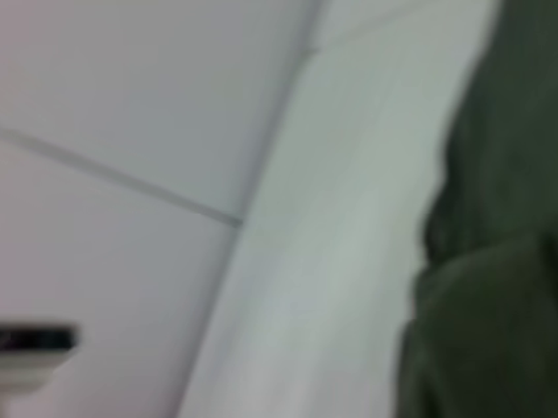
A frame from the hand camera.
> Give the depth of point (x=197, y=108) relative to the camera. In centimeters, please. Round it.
86 cm.
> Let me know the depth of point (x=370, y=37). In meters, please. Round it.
0.74 m.
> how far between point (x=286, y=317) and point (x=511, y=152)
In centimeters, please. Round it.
28 cm.
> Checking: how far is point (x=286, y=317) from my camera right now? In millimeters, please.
679 mm.
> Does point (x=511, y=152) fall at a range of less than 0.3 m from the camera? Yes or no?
No.
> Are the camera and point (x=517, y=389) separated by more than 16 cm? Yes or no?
Yes.
